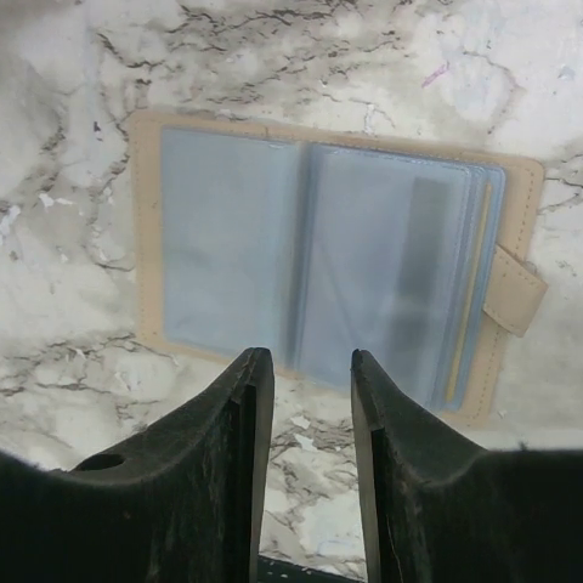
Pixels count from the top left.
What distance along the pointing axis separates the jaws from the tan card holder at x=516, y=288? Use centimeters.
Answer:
4
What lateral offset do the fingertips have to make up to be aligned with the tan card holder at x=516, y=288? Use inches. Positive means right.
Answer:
+3
